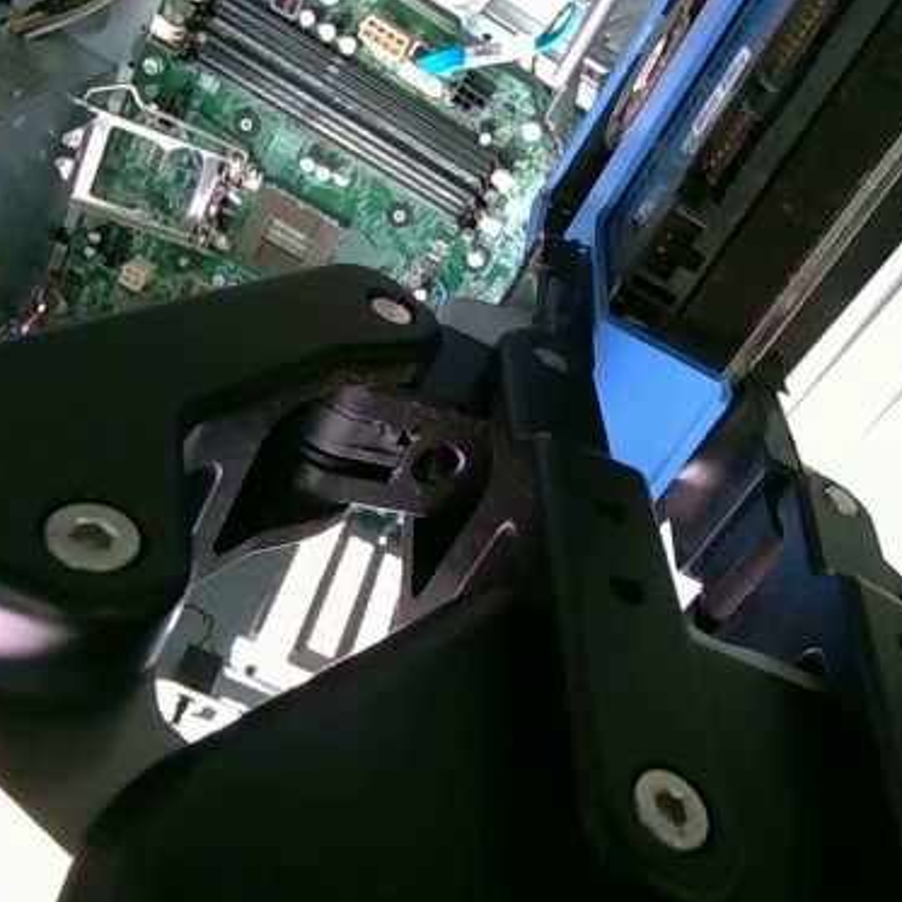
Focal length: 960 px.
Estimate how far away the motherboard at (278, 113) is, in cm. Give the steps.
True span ≈ 18.7 cm
Edges: (92, 121), (546, 103)
Apparent span = √((546 - 92)² + (121 - 103)²) = 454 px
Depth = focal length · true span / apparent span = 960 · 18.7 / 454 = 39.5 cm
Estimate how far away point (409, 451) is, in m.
0.108
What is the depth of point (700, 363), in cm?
14.7
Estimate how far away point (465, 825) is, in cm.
6.5
